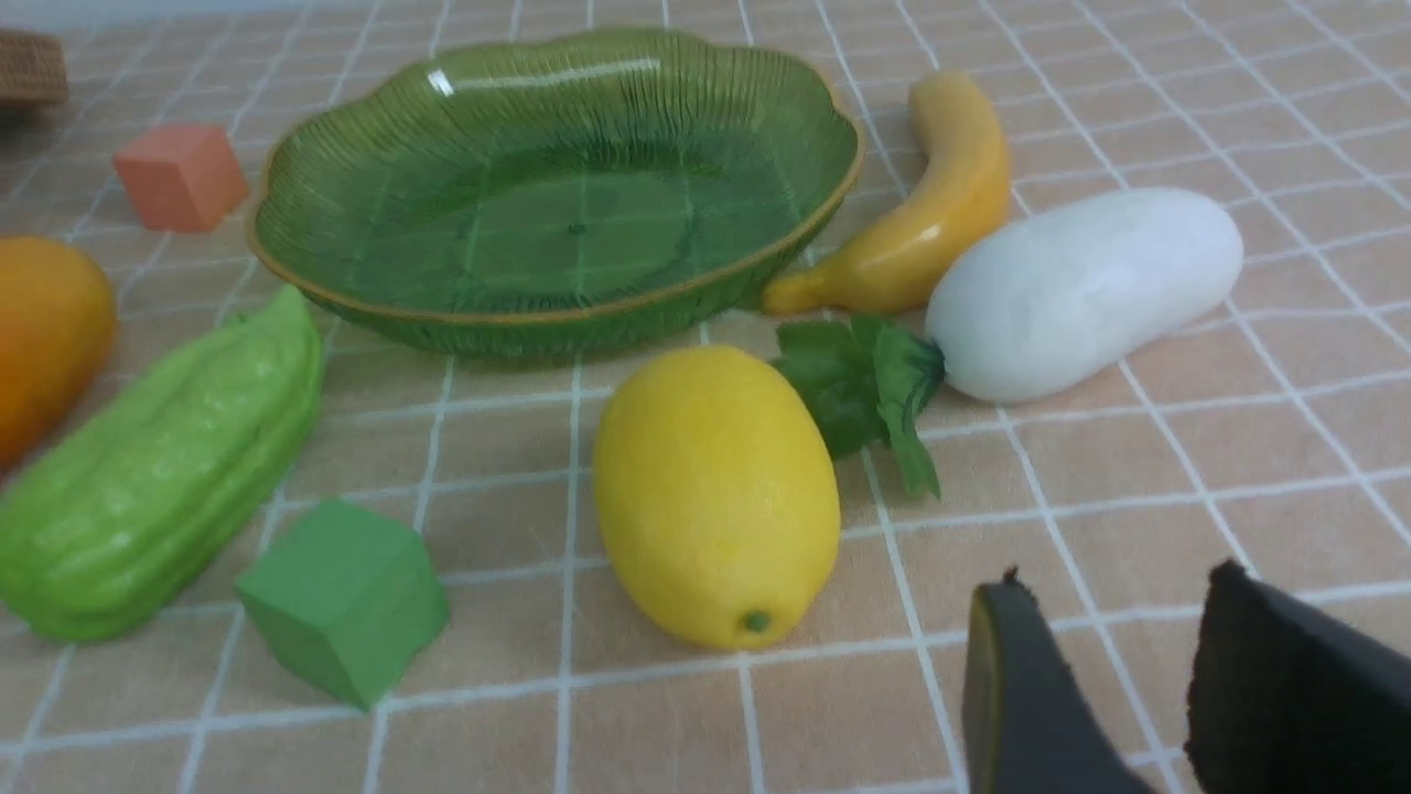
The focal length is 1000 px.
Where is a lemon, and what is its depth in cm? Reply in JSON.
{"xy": [712, 464], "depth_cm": 24.3}
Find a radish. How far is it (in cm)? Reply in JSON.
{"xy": [1105, 271], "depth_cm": 31.7}
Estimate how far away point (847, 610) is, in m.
0.28
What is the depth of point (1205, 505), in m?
0.30
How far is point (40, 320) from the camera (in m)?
0.34
